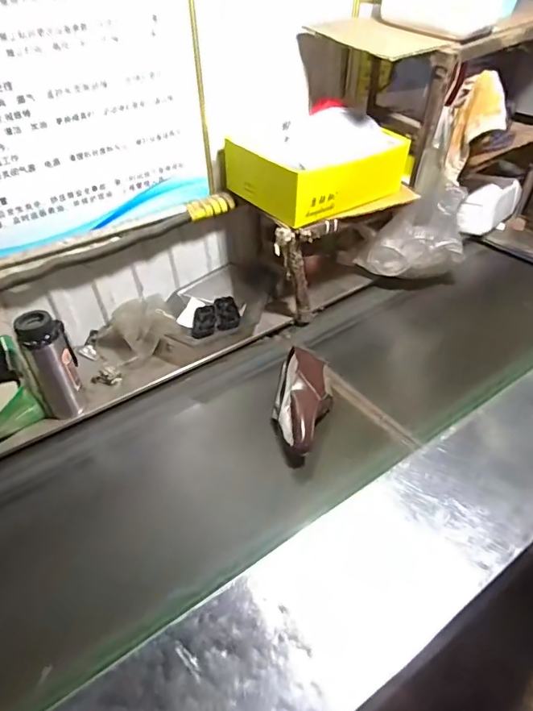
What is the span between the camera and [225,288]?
135.7 centimetres

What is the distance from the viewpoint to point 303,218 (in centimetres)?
99.9

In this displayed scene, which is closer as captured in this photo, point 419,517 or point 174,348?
point 419,517

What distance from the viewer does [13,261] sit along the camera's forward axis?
102.1 cm

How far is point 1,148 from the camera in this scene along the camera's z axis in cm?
88.8

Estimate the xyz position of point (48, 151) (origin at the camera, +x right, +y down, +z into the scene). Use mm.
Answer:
(-414, -386, 920)

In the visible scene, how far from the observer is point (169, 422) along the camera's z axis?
3.471 feet

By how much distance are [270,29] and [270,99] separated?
0.14m

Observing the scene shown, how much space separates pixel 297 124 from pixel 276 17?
0.21 m

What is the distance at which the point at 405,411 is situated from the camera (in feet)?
4.39

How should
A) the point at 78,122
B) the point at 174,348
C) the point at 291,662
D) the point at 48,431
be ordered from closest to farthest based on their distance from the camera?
the point at 291,662 < the point at 78,122 < the point at 48,431 < the point at 174,348

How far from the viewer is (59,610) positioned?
852mm

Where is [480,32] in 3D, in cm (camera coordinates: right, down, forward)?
(44.5, -67.1, 100.8)

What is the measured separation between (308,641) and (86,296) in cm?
88.4

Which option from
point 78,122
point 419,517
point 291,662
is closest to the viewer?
point 291,662

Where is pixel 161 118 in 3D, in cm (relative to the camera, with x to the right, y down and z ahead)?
(-21.7, -48.8, 100.0)

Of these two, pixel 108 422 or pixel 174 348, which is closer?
pixel 108 422

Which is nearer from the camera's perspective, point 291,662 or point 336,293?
point 291,662

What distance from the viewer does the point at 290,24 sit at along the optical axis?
104.9cm

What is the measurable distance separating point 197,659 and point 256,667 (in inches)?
3.08

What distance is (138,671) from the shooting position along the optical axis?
2.050 feet

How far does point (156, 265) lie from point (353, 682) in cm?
96.3

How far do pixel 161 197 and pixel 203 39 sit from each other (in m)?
0.33
